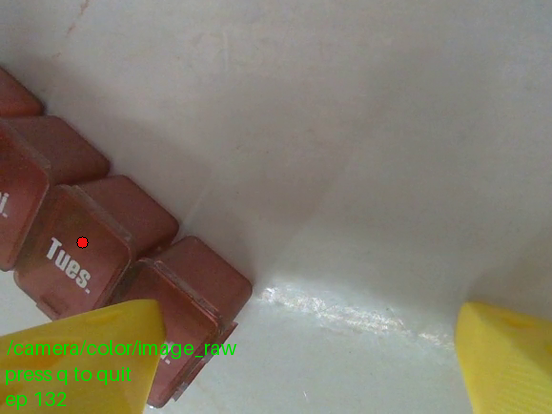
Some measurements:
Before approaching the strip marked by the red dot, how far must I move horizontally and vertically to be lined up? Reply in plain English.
Go 5.7 centimeters left and 1.7 centimeters up.
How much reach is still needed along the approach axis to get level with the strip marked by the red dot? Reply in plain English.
0.8 centimeters from the fingertips.
